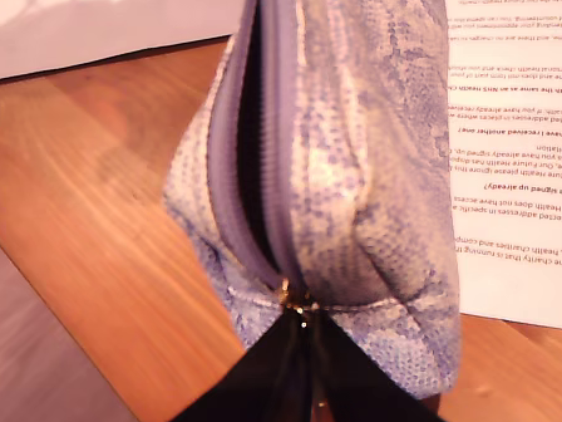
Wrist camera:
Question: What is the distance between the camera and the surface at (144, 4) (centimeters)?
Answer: 39.0

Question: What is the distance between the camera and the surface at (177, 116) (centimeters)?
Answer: 33.3

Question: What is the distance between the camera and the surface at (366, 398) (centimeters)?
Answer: 9.0

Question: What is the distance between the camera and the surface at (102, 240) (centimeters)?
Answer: 30.4

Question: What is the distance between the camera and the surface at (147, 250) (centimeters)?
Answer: 29.3

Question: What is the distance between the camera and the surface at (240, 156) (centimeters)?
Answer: 11.7

